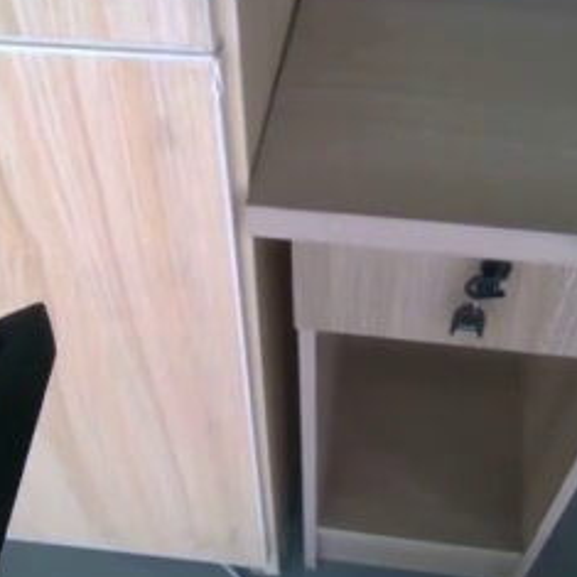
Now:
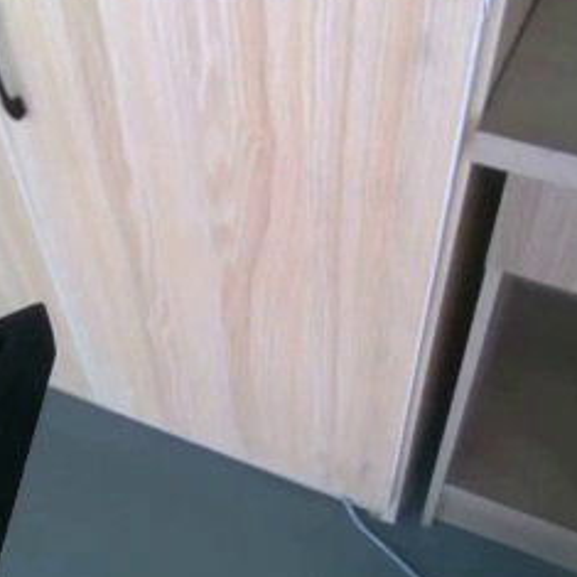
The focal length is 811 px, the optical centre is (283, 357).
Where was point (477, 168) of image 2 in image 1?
[258, 240]
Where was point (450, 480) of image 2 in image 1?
[322, 523]
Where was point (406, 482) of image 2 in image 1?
[278, 535]
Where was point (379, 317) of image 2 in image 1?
[202, 397]
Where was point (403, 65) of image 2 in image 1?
[150, 153]
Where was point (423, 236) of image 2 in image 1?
[222, 314]
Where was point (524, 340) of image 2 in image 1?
[365, 358]
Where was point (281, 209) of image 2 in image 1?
[66, 313]
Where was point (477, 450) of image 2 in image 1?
[341, 491]
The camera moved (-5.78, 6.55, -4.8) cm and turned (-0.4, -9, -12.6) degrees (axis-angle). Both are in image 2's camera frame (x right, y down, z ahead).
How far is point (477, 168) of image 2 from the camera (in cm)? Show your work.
Same point in image 1: (258, 240)
Lens distortion: small
With the camera's turn undone = (258, 240) rotated by (0.4, 9, 12.6) degrees = (412, 244)
Shift in y = 244 - 168 = 76 px
Pixels from centre = 244 - 357 = -113 px
Depth = (focal length · move down - pixels from centre · move ahead) / shift = (811 · 6.55 - (-113) · (-4.8)) / 76 = (5312.05 - 542.4) / 76 = 4769.65 / 76 = 62.8 cm
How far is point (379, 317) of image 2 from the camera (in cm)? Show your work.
Same point in image 1: (202, 397)
Lens distortion: small
With the camera's turn undone = (202, 397) rotated by (0.4, 9, 12.6) degrees = (323, 387)
Shift in y = 387 - 317 = 70 px
Pixels from centre = 387 - 357 = 30 px
Depth = (focal length · move down - pixels from centre · move ahead) / shift = (811 · 6.55 - 30 · (-4.8)) / 70 = (5312.05 - (-144)) / 70 = 5456.05 / 70 = 77.9 cm
